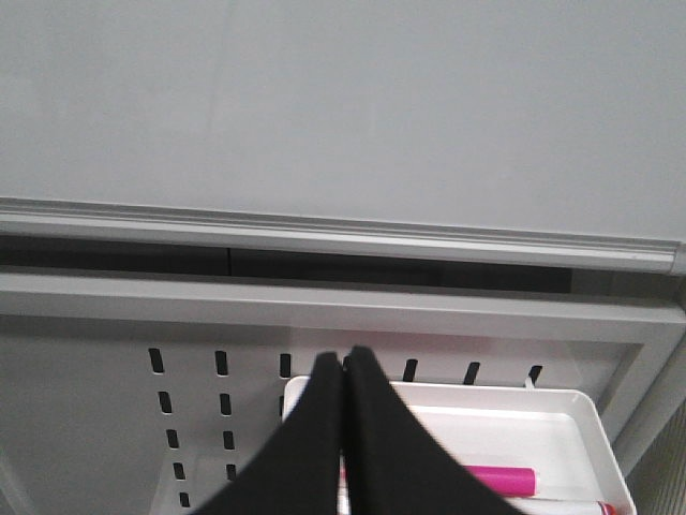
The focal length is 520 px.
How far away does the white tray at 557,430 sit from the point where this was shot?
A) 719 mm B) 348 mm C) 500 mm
B

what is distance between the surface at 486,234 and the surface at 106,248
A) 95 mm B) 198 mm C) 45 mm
B

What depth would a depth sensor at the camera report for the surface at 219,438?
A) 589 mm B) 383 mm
B

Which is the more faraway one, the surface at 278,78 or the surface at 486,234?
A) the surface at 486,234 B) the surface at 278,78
A

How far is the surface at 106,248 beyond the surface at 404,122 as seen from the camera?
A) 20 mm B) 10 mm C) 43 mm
C

